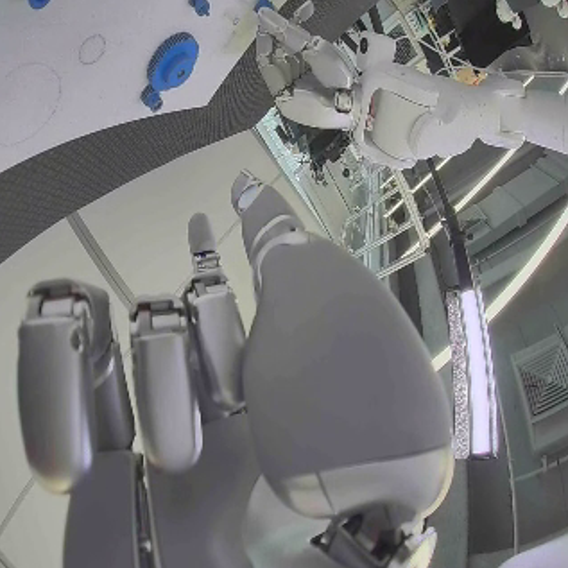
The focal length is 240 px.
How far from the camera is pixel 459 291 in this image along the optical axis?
0.600 m

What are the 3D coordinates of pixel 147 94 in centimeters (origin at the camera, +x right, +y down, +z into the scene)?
(-15.1, -16.9, 21.0)

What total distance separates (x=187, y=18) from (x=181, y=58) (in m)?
0.034

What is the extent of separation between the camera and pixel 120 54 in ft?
0.473

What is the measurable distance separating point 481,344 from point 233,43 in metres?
0.755

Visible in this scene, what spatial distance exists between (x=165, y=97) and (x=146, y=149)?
4.19 inches

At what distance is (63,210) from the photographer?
248 mm

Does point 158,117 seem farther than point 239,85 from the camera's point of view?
No

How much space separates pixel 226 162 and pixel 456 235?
3.503 ft

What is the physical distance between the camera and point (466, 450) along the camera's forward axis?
43.4 cm

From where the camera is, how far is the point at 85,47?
107mm

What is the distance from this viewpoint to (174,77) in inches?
8.09

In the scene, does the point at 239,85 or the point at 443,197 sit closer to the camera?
the point at 239,85

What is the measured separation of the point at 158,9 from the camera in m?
0.135

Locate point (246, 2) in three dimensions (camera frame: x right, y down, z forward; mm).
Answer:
(-40, -260, 203)

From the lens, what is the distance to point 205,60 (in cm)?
25.4

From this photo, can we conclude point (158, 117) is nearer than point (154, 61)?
No

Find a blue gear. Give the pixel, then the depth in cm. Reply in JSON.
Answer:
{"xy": [171, 61], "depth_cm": 18.8}
